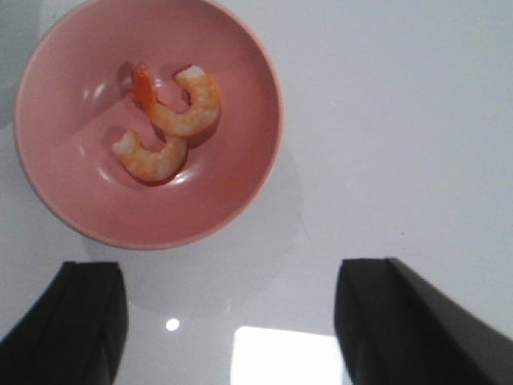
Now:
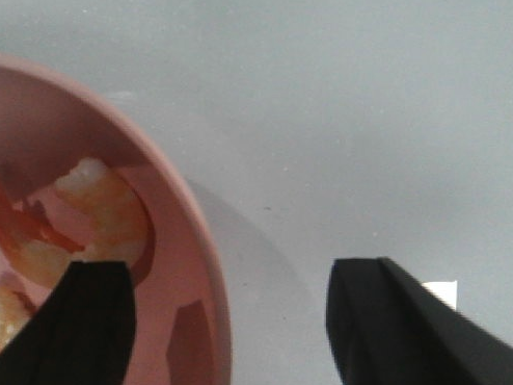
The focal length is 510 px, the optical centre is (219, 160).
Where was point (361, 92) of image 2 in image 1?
[333, 59]
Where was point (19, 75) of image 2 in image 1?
[198, 2]
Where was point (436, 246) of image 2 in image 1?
[362, 140]
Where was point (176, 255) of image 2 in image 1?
[238, 117]
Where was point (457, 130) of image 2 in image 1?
[376, 85]
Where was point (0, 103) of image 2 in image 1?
[172, 19]
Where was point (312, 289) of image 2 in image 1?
[298, 156]
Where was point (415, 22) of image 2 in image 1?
[362, 30]
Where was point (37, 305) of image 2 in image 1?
[151, 141]
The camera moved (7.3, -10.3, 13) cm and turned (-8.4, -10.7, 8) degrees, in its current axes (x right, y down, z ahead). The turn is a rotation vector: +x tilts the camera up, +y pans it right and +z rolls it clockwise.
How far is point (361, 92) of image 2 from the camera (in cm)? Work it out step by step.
Same point in image 1: (333, 59)
Lens distortion: small
Without the rotation = (333, 59) rotated by (8.4, 10.7, -8) degrees = (423, -54)
Disparity in y = -54 - 92 = -146 px
Pixels from centre = -54 - 160 = -214 px
Depth = (focal length * move down - pixels from centre * move ahead) / disparity = (510 * (-10.3) - (-214) * 13) / (-146) = (-5253 - (-2782)) / (-146) = -2471 / (-146) = 16.9 cm
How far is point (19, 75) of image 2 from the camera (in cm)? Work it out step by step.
Same point in image 1: (198, 2)
Lens distortion: small
Without the rotation = (198, 2) rotated by (8.4, 10.7, -8) degrees = (266, -88)
Disparity in x = 266 - 19 = 247 px
Pixels from centre = 266 - 219 = 47 px
Depth = (focal length * move right - pixels from centre * move ahead) / disparity = (510 * 7.3 - 47 * 13) / 247 = (3723 - 611) / 247 = 3112 / 247 = 12.6 cm
